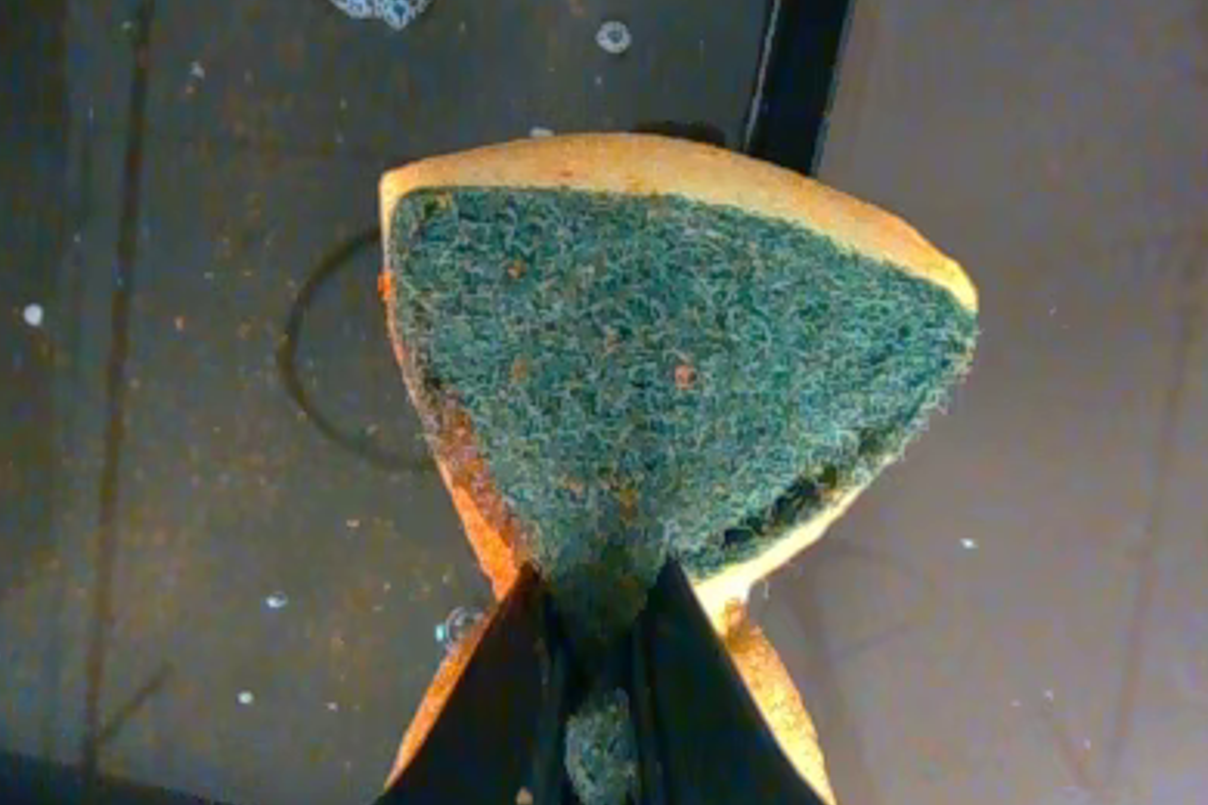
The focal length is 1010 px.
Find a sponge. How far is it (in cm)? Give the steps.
Location: (686, 329)
Endpoints: (385, 278), (867, 484)
Apparent span = sqrt((867 - 385)^2 + (484 - 278)^2) = 524 px
True span: about 4.7 cm
Distance from the camera = focal length * true span / apparent span = 1010 * 4.7 / 524 = 9.1 cm
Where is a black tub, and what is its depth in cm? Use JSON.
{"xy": [106, 574], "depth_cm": 19.3}
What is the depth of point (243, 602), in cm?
19.2
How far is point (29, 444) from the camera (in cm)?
19.2
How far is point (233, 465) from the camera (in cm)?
19.0
